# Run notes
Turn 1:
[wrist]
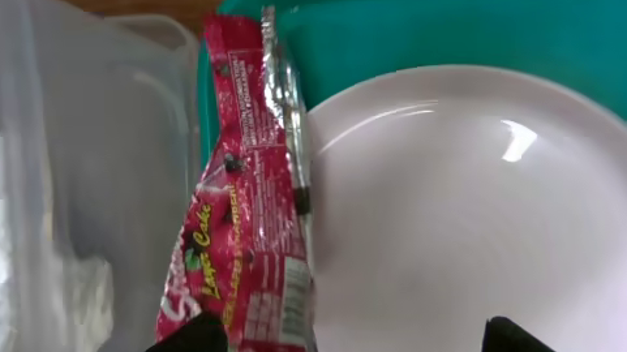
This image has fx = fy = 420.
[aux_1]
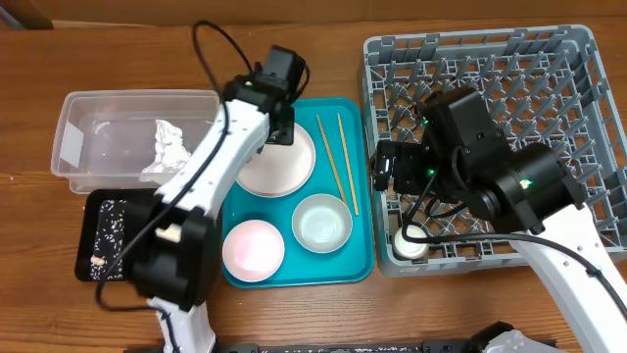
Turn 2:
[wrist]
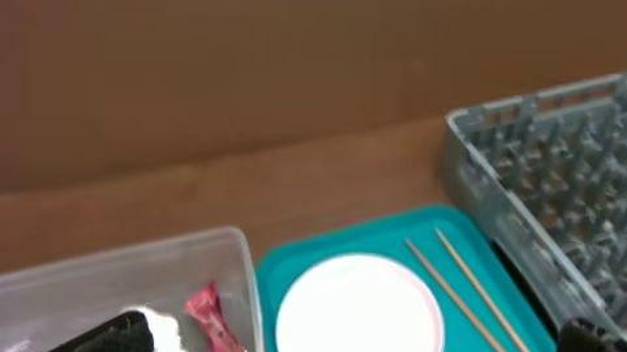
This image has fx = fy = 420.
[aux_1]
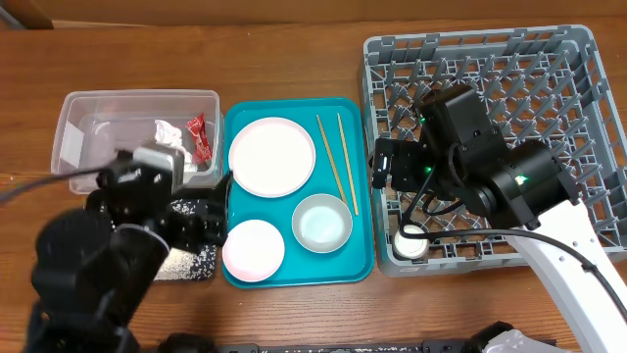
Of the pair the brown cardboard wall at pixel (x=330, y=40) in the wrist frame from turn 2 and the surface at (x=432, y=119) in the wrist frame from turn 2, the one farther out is the surface at (x=432, y=119) in the wrist frame from turn 2.
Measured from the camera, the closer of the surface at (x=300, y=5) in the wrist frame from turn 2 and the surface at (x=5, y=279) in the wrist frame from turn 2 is the surface at (x=5, y=279) in the wrist frame from turn 2.
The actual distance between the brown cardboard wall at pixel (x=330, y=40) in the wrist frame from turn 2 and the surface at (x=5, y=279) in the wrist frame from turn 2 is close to 48 centimetres.
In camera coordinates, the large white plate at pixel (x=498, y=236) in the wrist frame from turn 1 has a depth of 17 centimetres.
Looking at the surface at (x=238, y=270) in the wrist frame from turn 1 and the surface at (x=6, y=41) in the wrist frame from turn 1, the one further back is the surface at (x=238, y=270) in the wrist frame from turn 1.
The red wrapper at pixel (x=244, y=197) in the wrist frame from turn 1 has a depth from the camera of 17 centimetres.
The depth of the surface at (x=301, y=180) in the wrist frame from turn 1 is 17 centimetres.
